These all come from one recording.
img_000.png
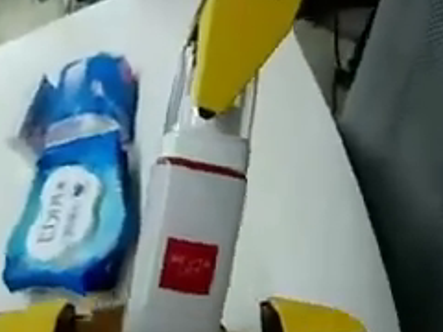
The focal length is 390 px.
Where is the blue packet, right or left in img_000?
Left.
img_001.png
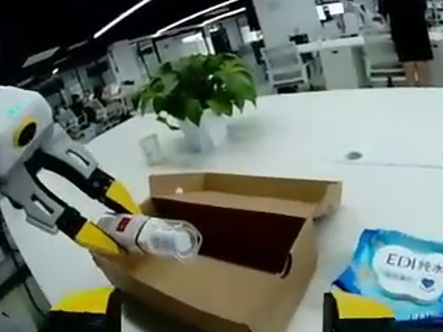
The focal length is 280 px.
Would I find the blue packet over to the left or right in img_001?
Right.
